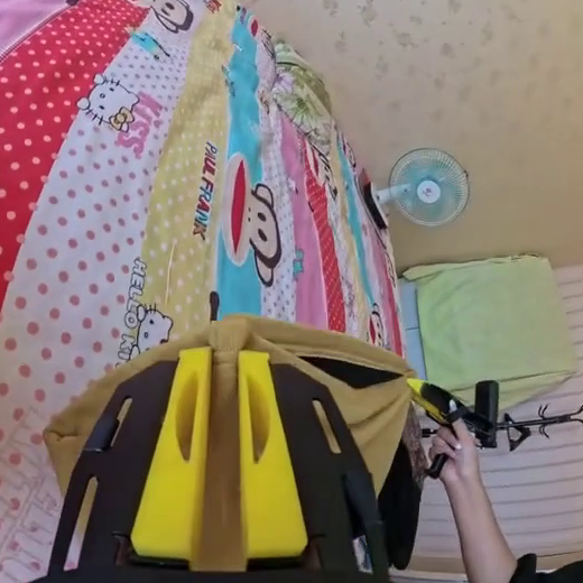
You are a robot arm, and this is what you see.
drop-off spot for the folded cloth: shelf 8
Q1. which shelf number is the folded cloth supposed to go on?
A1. it's supposed to go on shelf 8.

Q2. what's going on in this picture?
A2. a black and yellow gripper is at a mustard-yellow cloth on a bed with a colorful cartoon-print cover, while a person's hand holds another black and yellow device off to the side.

Q3. Work out whether the wall-mounted fan at (427, 187) or point (25, 129) is the more distant one.
A3. Probably the wall-mounted fan at (427, 187).

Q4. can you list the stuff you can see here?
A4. there's a cartoon-print bedspread, a mustard-yellow cloth, a fan, a light green cloth, a black and yellow gripper, and a person's hand holding a similar device.

Q5. What distance separates the striped cartoon-print bedspread at (54, 179) from the camera? A rough figure will do.
A5. Maybe 23 cm.

Q6. Give me the range from the camera to point (89, 296). A rough figure will do.
A6. Close to 24 cm.

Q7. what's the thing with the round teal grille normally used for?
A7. blowing air to cool people

